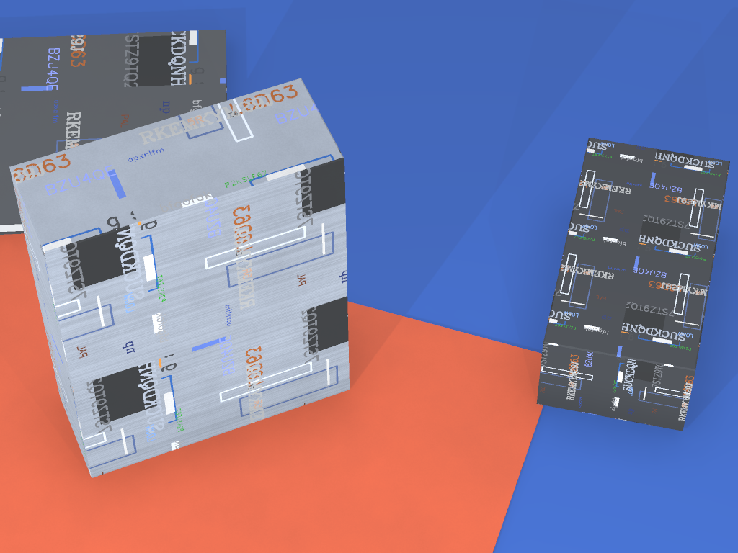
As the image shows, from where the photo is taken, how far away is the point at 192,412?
1233 mm

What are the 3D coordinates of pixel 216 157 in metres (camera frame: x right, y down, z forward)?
(-0.081, -0.064, 1.108)

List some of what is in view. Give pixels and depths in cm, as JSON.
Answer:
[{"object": "box", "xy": [633, 284], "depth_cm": 124.9}]

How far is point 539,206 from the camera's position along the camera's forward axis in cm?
137.2

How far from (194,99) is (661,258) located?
351 millimetres

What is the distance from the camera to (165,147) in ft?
3.650

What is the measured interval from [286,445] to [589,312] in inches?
7.84

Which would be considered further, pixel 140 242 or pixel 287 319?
pixel 287 319

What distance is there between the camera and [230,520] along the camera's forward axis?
1.226 m

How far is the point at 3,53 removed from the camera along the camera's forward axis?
1.441m

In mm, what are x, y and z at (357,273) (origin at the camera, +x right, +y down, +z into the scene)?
(-8, -2, 1339)

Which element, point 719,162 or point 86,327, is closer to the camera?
point 86,327

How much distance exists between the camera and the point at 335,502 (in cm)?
123.3

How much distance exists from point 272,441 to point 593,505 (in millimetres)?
197

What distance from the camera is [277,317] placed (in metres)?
1.194

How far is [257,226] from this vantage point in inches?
44.20

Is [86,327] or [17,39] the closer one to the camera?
[86,327]

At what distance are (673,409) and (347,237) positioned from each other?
24.9 centimetres
